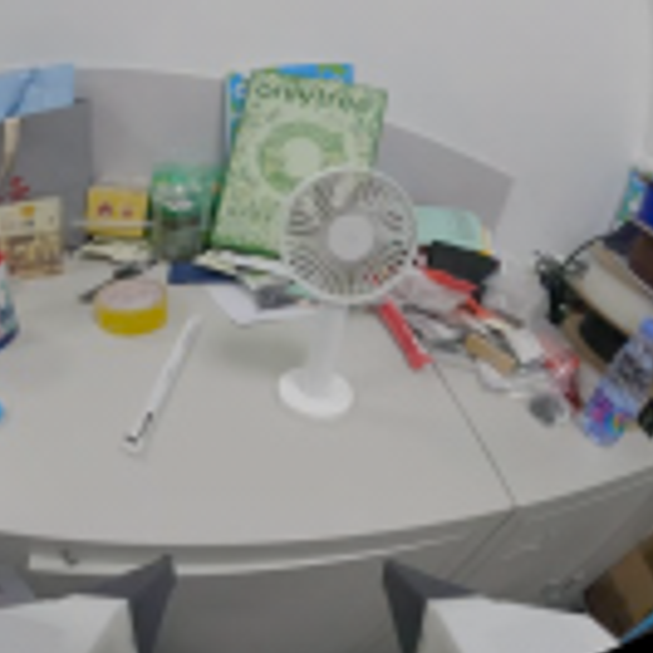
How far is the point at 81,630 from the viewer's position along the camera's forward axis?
6.6 cm

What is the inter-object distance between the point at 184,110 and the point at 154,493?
593 mm

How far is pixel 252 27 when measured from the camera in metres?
0.571

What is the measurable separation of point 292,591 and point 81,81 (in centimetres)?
75.6

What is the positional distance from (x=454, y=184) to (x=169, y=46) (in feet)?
1.926

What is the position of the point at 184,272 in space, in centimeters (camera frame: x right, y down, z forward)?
(-19.2, -7.7, 56.3)

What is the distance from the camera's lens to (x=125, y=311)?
1.355 feet

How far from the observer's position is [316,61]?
634 mm

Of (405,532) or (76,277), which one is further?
(76,277)

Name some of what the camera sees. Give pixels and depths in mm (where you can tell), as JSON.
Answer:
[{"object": "white straw", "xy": [159, 380], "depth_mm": 362}, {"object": "white desk fan", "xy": [341, 262], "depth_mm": 324}, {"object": "white table", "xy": [90, 483], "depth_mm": 263}, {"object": "clear tape dispenser", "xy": [130, 316]}, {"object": "green patterned bag", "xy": [301, 149], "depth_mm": 582}]

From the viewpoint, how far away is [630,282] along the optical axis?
0.425m

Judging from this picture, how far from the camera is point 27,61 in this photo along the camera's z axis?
472 mm

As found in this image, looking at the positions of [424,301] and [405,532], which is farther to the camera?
[424,301]

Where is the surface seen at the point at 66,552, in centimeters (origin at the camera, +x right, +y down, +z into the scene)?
(-17.7, 15.5, 22.6)

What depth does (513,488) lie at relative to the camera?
0.345m

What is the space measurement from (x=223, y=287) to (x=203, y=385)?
204 mm

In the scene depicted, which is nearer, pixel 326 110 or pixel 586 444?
pixel 586 444

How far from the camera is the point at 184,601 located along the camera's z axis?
0.936ft
